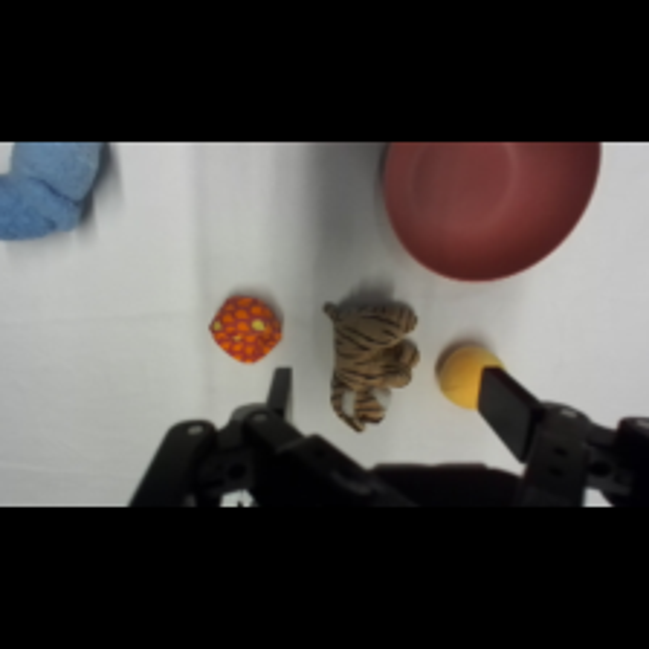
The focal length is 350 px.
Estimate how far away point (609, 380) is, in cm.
41.0
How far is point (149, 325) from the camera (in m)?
0.399
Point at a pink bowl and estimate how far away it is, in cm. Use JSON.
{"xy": [465, 210], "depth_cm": 34.9}
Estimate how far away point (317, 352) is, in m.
0.404
